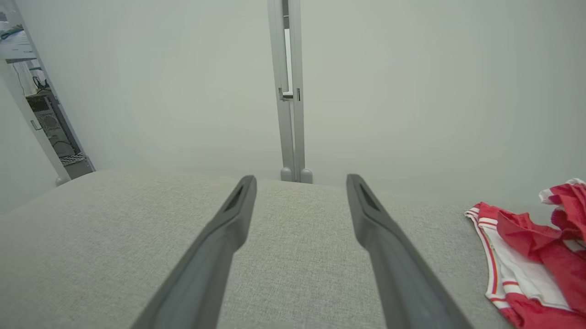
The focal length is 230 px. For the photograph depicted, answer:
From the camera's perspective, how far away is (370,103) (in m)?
0.609

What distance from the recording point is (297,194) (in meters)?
0.412

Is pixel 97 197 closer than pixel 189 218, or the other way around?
pixel 189 218

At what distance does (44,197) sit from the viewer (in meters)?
0.459

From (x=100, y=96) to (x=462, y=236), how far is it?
117.1 cm

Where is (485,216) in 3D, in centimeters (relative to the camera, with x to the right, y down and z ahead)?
(27.4, 7.5, 31.5)

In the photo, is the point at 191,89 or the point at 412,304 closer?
the point at 412,304

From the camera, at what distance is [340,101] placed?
2.063ft

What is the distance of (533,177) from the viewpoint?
0.578 metres

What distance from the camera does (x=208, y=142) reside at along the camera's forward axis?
0.814m

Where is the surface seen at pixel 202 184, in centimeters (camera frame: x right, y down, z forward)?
(-18.3, 4.2, 45.7)

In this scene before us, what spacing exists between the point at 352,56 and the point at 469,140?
14.91 inches

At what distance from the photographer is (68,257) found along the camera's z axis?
0.298 metres

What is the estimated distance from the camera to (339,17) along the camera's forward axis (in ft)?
1.763

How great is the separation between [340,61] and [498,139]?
0.449 m

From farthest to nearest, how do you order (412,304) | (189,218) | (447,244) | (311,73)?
(311,73) > (189,218) > (447,244) > (412,304)

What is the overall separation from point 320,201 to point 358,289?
0.167 meters

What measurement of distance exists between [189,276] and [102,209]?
0.457 m

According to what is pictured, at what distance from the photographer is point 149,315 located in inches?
2.08

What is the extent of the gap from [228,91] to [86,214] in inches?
18.76

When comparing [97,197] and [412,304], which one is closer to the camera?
[412,304]

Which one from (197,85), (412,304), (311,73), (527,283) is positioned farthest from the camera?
(197,85)

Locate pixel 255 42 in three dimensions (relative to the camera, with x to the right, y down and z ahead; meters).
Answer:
(-0.102, -0.335, 0.616)
